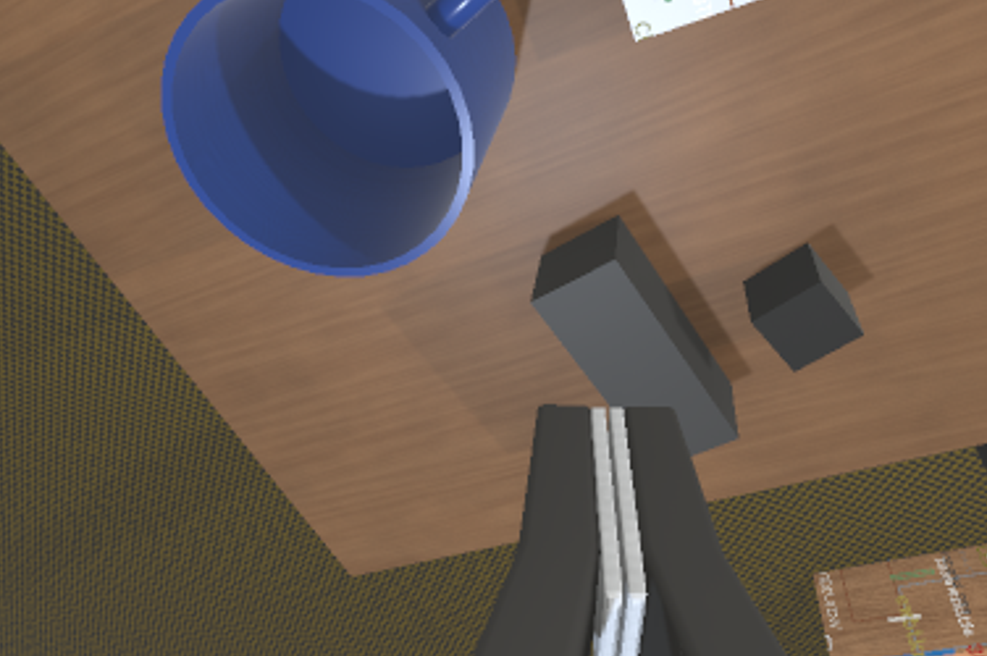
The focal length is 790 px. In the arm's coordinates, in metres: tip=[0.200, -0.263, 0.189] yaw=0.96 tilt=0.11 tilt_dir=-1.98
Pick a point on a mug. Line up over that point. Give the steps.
Mug: pixel (347, 93)
Going straight down, the gripper lands at: (629, 68)
Error right in the picture ≈ -0.099 m
Error up in the picture ≈ -0.012 m
Picture right, in the arm's axes = (cos(yaw), sin(yaw)) = (cos(0.96), sin(0.96)) = (0.574, 0.819)
Picture up, in the arm's axes = (-sin(yaw), cos(yaw)) = (-0.819, 0.574)
Move = error right × picture right + error up × picture up = -0.099 × (0.574, 0.819) + (-0.012) × (-0.819, 0.574) = (-0.047, -0.088) m
Goal = tip + move = (0.200, -0.263) + (-0.047, -0.088) = (0.153, -0.351) m
Length of the move = √((-0.047)² + (-0.088)²) = 0.100 m
Lined up before moving (within 0.02 m)? 0.100 ≥ 0.02, so no
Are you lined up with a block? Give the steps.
Block: pixel (633, 334)
Going straight down, the gripper lands at: (629, 68)
Error right in the picture ≈ 0.009 m
Error up in the picture ≈ -0.086 m
Picture right, in the arm's axes = (cos(yaw), sin(yaw)) = (cos(0.96), sin(0.96)) = (0.574, 0.819)
Picture up, in the arm's axes = (-sin(yaw), cos(yaw)) = (-0.819, 0.574)
Move = error right × picture right + error up × picture up = 0.009 × (0.574, 0.819) + (-0.086) × (-0.819, 0.574) = (0.076, -0.042) m
Goal = tip + move = (0.200, -0.263) + (0.076, -0.042) = (0.276, -0.305) m
Length of the move = √(0.076² + (-0.042)²) = 0.087 m
Lined up (within 0.02 m)? 0.087 ≥ 0.02, so no
